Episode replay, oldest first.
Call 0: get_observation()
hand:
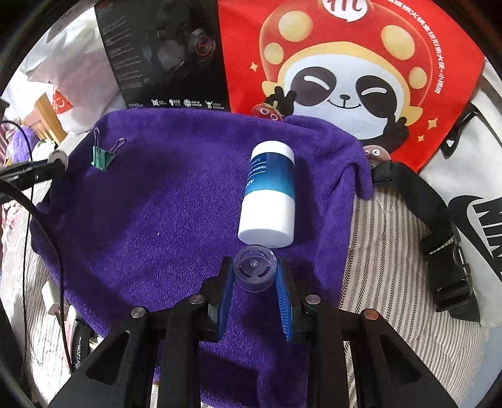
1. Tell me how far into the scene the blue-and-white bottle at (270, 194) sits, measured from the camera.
~0.119m
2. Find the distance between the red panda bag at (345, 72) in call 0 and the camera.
~0.109m
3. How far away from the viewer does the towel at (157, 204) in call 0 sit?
~0.157m
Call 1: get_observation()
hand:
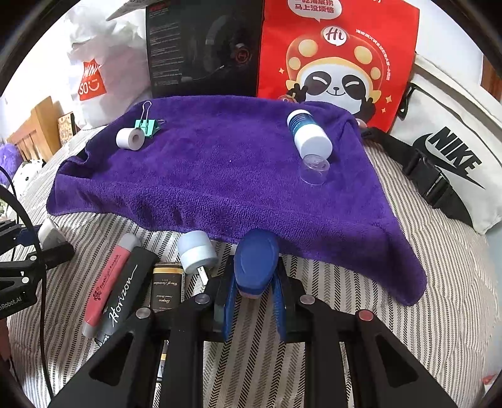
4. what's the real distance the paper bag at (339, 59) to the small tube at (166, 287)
~0.321m
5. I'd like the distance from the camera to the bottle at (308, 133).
~0.177m
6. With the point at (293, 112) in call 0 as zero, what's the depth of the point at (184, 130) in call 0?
~0.026m
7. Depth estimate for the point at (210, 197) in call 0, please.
~0.158m
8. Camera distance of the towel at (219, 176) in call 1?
~0.175m
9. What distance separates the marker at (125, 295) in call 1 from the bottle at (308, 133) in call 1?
~0.207m
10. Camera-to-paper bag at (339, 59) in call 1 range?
~0.185m
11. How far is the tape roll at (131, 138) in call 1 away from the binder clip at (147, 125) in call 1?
~0.043m
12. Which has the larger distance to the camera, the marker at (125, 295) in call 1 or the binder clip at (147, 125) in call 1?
the binder clip
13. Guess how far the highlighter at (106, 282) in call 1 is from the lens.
~0.097m
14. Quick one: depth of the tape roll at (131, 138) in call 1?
~0.189m
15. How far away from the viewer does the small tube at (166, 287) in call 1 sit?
~0.104m
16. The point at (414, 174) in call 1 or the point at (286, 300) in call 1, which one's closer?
the point at (286, 300) in call 1
